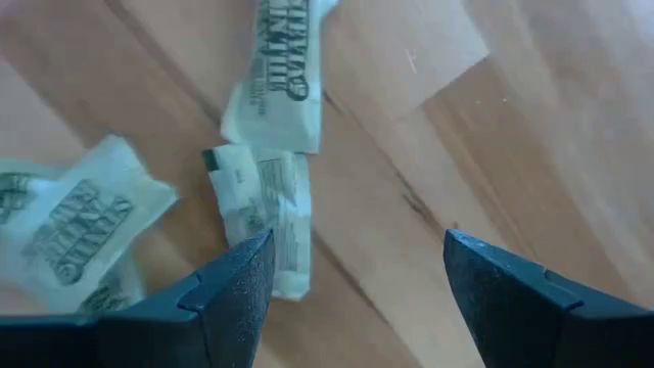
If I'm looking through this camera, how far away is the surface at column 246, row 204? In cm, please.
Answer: 11.4 cm
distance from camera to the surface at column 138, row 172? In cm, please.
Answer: 10.9 cm
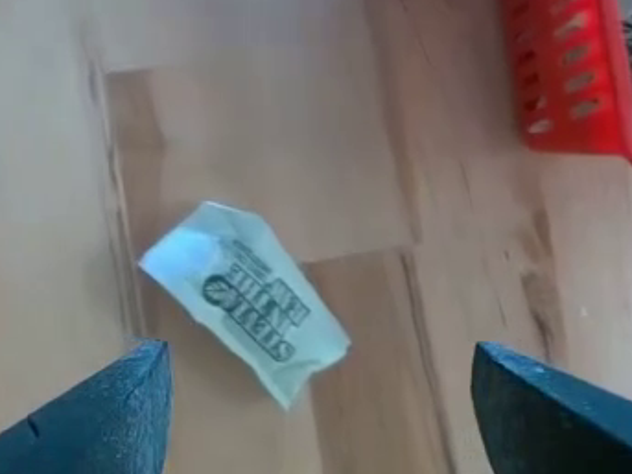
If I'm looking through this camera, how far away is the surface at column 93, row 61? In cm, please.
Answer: 16.6 cm
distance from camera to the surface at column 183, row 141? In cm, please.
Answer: 17.2 cm
